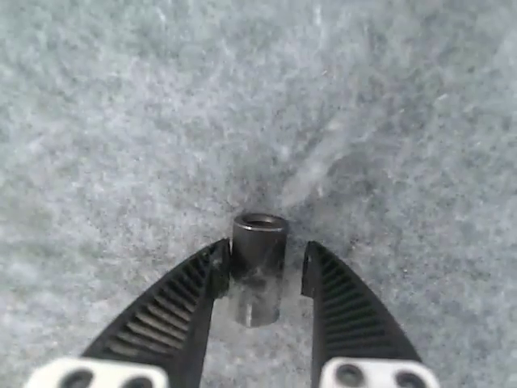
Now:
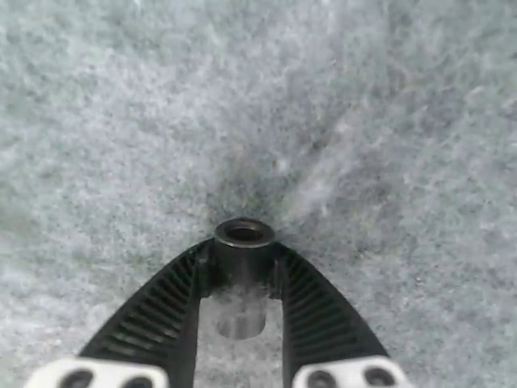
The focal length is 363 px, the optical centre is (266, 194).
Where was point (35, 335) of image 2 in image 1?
[31, 335]
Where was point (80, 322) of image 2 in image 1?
[80, 320]
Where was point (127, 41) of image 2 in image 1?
[151, 50]
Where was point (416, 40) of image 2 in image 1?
[391, 56]
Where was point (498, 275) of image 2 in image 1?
[476, 266]
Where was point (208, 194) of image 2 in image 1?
[214, 188]
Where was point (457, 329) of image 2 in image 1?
[444, 323]
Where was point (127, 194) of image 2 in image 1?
[138, 188]
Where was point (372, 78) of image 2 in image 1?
[357, 86]
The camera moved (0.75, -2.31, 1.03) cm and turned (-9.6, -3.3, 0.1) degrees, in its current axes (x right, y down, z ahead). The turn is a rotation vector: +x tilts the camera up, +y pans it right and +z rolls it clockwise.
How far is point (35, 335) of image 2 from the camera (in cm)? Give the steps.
Match in image 1: (31, 335)
Lens distortion: small
With the camera's turn undone = (31, 335) rotated by (9.6, 3.3, -0.1) degrees = (70, 266)
Disparity in y = 266 - 335 = -69 px
Pixels from centre = 266 - 194 = 72 px
Depth = (focal length · move down - pixels from centre · move ahead) / disparity = (363 · (-2.31) - 72 · 1.03) / (-69) = (-838.53 - 74.16) / (-69) = -912.69 / (-69) = 13.2 cm
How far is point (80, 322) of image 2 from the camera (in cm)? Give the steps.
Match in image 1: (80, 320)
Lens distortion: small
With the camera's turn undone = (80, 320) rotated by (9.6, 3.3, -0.1) degrees = (113, 253)
Disparity in y = 253 - 322 = -69 px
Pixels from centre = 253 - 194 = 59 px
Depth = (focal length · move down - pixels from centre · move ahead) / disparity = (363 · (-2.31) - 59 · 1.03) / (-69) = (-838.53 - 60.77) / (-69) = -899.3 / (-69) = 13.0 cm
